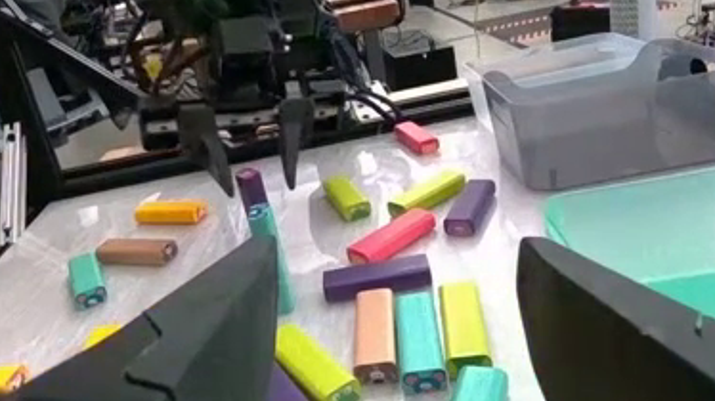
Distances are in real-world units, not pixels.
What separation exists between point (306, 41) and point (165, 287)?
0.320 metres

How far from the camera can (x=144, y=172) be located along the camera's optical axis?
76.3 cm

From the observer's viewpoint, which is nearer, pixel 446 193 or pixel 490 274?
pixel 490 274

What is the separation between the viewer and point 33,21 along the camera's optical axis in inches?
27.13

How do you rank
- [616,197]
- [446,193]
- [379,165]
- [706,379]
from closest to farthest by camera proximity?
1. [706,379]
2. [616,197]
3. [446,193]
4. [379,165]

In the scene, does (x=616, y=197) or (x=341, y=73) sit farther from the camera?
(x=341, y=73)

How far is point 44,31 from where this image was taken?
0.692m

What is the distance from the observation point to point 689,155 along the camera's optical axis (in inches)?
20.82

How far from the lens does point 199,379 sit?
0.065 metres

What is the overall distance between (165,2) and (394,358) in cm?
35.0

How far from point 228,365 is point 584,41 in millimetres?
760

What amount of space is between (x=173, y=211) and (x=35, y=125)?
0.805 ft

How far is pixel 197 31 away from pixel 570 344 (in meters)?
0.507

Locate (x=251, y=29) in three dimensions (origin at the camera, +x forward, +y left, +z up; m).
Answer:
(0.503, 0.087, 0.140)

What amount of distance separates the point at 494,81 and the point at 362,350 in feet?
1.105

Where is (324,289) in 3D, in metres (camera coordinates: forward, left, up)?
(0.442, 0.024, -0.062)

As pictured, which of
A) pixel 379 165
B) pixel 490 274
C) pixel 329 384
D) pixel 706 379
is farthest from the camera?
pixel 379 165

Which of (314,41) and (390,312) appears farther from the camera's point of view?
(314,41)

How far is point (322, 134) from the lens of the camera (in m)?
0.765

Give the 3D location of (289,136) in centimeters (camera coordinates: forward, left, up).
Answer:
(52.6, 5.8, 5.4)

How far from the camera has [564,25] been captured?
136.28 inches

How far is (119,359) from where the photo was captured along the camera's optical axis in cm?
6.4

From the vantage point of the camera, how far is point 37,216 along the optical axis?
73.4cm
